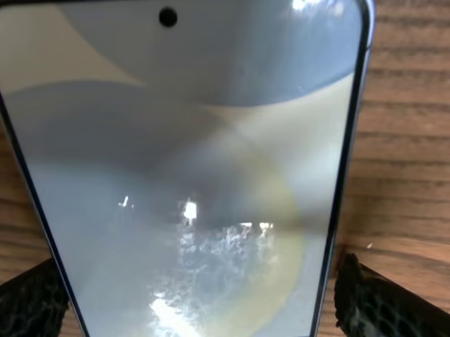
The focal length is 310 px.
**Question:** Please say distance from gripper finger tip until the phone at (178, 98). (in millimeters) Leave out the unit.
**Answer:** 56

